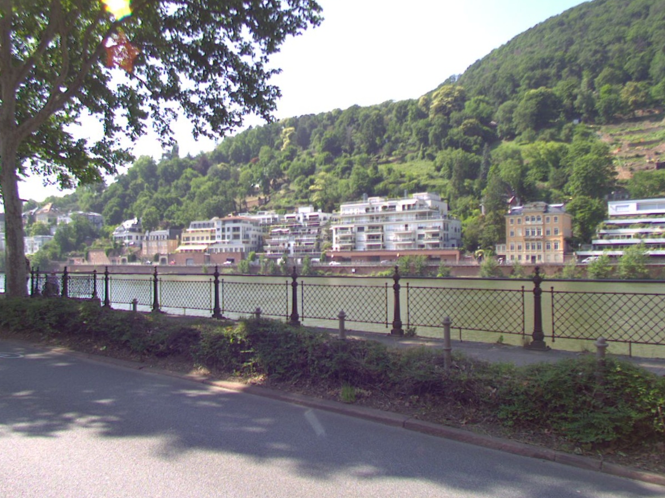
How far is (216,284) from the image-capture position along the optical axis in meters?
13.4

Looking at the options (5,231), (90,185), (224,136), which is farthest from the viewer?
(90,185)

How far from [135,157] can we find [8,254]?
1148 centimetres

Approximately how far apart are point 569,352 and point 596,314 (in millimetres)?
691

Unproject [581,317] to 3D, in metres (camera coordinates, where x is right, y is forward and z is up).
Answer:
(3.69, 8.82, -1.00)

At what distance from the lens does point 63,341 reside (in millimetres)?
10001

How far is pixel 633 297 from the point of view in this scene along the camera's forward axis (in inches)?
333

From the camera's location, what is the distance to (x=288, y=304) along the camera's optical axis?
39.9 feet

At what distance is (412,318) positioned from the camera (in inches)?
413

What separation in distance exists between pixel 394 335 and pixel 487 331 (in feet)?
5.55

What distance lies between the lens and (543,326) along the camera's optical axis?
359 inches

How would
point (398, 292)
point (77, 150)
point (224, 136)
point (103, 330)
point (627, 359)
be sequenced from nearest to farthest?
point (627, 359) → point (103, 330) → point (398, 292) → point (224, 136) → point (77, 150)

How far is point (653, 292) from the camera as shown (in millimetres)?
8339

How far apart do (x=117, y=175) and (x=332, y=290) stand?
17.8 m

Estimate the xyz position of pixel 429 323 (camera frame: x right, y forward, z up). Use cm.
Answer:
(171, 1025, -130)

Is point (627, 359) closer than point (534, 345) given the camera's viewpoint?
Yes

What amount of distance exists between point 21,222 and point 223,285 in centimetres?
742

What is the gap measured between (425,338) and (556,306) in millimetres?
2298

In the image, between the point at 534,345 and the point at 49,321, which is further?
the point at 49,321

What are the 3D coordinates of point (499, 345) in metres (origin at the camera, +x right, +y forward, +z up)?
(2.72, 9.56, -1.54)

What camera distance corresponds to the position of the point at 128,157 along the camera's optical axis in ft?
84.2

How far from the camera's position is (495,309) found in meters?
9.61
